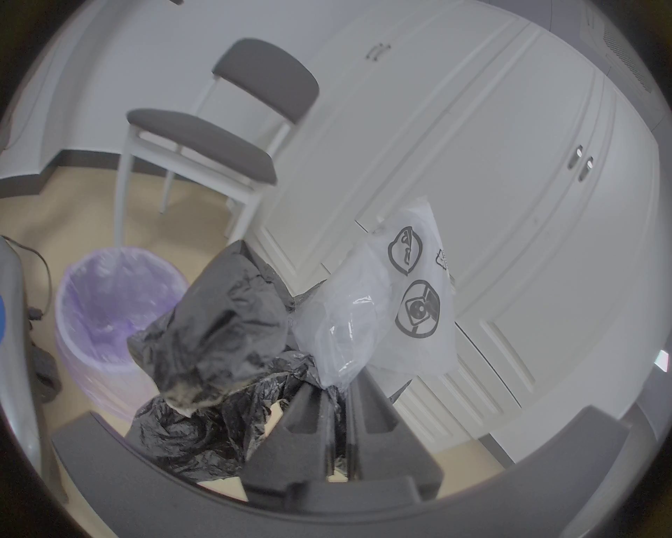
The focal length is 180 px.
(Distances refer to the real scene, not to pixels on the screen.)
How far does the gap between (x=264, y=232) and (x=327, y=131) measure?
19.27 inches

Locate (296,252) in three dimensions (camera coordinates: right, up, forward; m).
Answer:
(-0.146, 0.066, 0.673)

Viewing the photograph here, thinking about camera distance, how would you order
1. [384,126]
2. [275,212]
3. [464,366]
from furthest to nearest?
[275,212]
[384,126]
[464,366]

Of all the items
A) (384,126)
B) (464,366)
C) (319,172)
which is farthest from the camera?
(319,172)

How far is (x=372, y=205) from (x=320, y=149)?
317mm

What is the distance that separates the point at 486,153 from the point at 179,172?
75.0 cm

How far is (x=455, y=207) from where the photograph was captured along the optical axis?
40.3 centimetres

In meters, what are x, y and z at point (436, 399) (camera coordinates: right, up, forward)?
(0.301, -0.390, 0.429)

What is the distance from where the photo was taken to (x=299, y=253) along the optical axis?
666 mm

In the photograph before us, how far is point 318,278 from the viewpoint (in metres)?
0.625

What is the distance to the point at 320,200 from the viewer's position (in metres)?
0.607

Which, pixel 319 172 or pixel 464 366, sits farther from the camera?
pixel 319 172

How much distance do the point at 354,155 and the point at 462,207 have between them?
36.8 cm

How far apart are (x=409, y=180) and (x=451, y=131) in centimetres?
19.8

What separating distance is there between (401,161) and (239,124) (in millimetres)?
1028

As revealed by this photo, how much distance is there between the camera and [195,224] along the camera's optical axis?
0.701m

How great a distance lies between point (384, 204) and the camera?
0.498 meters

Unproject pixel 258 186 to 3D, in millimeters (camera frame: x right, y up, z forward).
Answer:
(-181, 194, 382)

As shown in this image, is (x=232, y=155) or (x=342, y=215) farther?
(x=342, y=215)

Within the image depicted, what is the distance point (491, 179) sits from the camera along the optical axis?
1.135 feet

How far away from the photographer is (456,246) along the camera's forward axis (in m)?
0.410

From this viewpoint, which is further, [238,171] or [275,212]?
[275,212]

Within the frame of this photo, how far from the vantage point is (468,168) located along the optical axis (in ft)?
1.228
